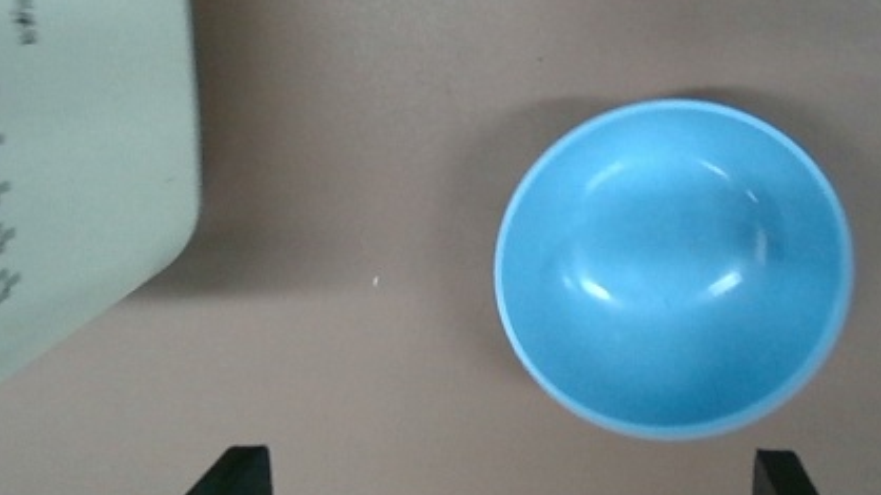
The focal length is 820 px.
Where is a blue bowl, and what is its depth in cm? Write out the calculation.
Pixel: (675, 243)
Edges: (549, 393), (796, 146)
Size in pixels = √((796 − 549)² + (393 − 146)²) = 349 px
Physical size ≈ 13.6 cm
Depth = focal length × physical size / size in pixels = 820 × 13.6 / 349 = 32.0 cm
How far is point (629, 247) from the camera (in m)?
0.35
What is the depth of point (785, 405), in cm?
38.3
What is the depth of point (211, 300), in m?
0.37
